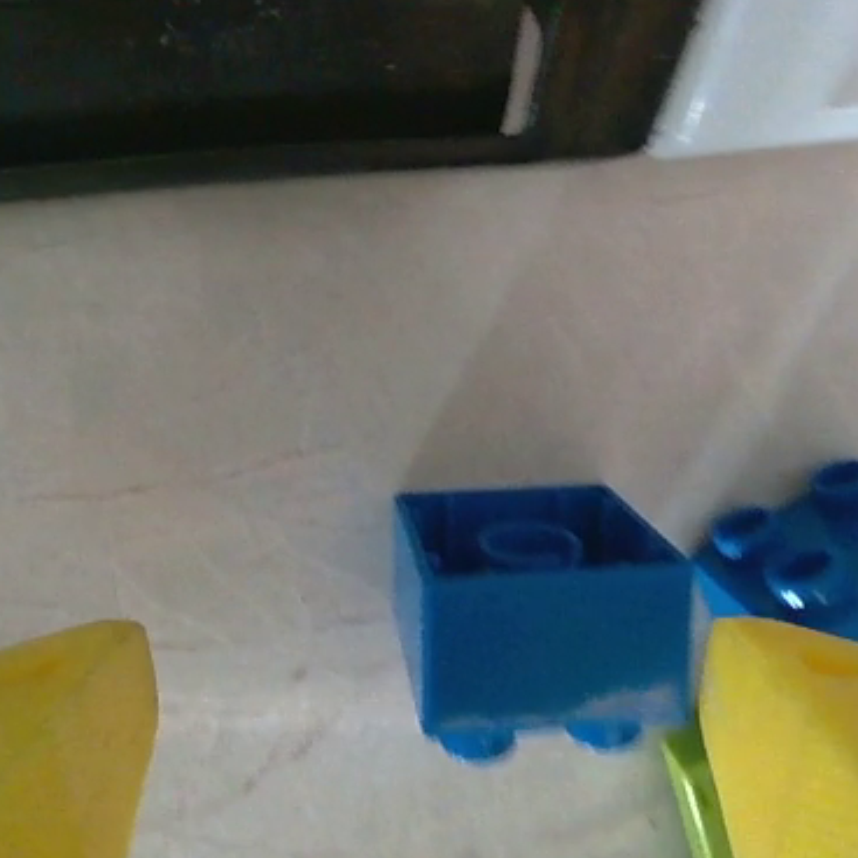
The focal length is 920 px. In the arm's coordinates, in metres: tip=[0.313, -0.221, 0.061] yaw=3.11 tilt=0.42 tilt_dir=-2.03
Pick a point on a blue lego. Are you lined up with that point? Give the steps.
Blue lego: pixel (544, 605)
Where the gripper would land: (414, 638)
Offset right in the image ≈ 0.014 m
Offset up in the image ≈ 0.003 m
Image right, in the arm's axes = (cos(yaw), sin(yaw)) = (cos(3.11), sin(3.11)) = (-1.000, 0.032)
Image up, in the arm's axes = (-sin(yaw), cos(yaw)) = (-0.032, -1.000)
Move = offset right × image right + offset up × image up = 0.014 × (-1.000, 0.032) + 0.003 × (-0.032, -1.000) = (-0.014, -0.003) m
Goal = tip + move = (0.313, -0.221) + (-0.014, -0.003) = (0.299, -0.224) m
Length of the move = √((-0.014)² + (-0.003)²) = 0.014 m
Lined up (within 0.02 m)? 0.014 < 0.02, so yes
